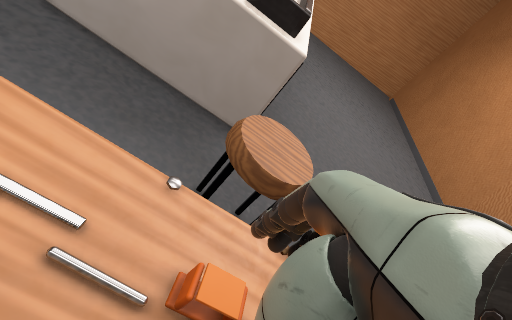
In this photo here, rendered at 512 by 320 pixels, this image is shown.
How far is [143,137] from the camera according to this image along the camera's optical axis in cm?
148.8

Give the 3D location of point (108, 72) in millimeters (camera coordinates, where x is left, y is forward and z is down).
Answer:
(845, 1639, -501)

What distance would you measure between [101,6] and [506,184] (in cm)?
378.3

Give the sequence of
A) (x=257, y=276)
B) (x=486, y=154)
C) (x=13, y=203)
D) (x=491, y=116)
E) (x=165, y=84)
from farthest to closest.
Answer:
(x=491, y=116)
(x=486, y=154)
(x=165, y=84)
(x=257, y=276)
(x=13, y=203)

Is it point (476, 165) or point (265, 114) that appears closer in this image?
point (265, 114)

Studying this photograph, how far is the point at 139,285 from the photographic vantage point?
36.7 cm

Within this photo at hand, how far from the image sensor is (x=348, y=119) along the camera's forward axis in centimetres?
356.4

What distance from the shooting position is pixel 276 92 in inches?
69.82

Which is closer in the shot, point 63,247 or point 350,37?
point 63,247

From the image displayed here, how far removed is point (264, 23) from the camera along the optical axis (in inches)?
61.04

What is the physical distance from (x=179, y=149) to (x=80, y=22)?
1.014 meters

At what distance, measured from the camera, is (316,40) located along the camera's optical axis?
5.347 meters

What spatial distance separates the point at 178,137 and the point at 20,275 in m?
1.367

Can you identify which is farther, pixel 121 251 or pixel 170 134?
pixel 170 134

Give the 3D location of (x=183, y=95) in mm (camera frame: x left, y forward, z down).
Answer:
(485, 1912, -431)

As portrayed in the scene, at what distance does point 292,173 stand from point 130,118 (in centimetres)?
97.2

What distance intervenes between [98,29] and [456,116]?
4.350 meters

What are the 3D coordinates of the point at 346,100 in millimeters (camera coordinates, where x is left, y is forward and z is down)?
(-1275, 4030, -839)

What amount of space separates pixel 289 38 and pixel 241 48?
0.278 meters

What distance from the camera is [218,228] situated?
493mm

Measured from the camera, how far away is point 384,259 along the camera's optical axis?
2.60 inches

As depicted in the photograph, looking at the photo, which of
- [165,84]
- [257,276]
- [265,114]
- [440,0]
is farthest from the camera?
[440,0]

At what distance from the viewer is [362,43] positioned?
5.463 meters
